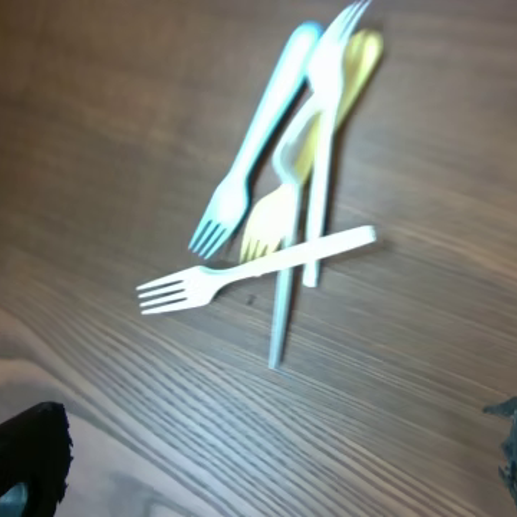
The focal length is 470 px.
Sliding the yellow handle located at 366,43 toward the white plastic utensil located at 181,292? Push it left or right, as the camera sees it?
left
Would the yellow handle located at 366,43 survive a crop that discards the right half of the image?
no
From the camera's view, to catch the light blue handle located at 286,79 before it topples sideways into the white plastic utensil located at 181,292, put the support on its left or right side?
left
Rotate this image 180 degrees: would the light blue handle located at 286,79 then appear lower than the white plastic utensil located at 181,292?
yes
